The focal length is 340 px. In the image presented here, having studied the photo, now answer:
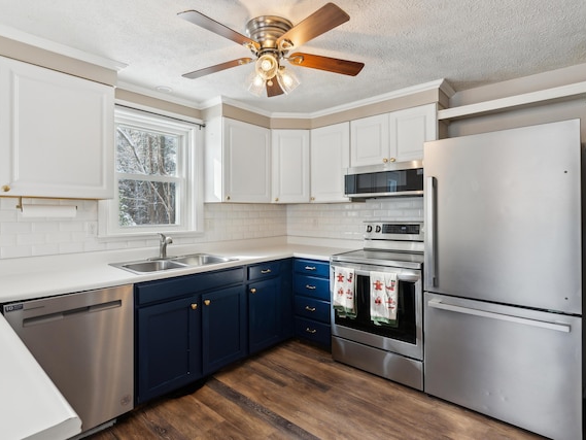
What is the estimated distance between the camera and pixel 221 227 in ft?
11.3

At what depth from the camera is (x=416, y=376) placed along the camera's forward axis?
243 centimetres

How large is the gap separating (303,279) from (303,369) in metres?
0.78

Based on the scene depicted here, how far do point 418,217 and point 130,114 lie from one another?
2.64 m

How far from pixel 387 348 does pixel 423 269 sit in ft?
2.21

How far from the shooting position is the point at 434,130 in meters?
2.76

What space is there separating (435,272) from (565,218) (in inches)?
30.6

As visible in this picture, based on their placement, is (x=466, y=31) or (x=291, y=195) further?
(x=291, y=195)

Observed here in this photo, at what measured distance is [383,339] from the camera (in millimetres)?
2586

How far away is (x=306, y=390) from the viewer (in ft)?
7.99

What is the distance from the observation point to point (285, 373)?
2.66 meters

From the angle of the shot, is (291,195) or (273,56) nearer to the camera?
(273,56)

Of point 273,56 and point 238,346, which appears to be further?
point 238,346

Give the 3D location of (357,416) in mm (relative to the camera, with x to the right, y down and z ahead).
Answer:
(407, 1242, 2136)

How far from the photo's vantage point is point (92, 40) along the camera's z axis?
1992mm

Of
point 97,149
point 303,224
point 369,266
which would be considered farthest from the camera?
point 303,224

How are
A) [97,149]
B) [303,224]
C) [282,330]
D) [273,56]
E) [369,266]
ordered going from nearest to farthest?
[273,56] < [97,149] < [369,266] < [282,330] < [303,224]

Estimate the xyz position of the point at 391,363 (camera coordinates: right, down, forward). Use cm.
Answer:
(74, 107, 255)

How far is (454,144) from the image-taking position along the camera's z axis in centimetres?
226

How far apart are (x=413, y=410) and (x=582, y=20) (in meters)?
2.49

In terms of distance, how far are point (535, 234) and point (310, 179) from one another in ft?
6.69

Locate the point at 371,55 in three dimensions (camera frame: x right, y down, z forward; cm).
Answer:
(52, -110, 226)

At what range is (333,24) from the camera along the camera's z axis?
4.79 ft
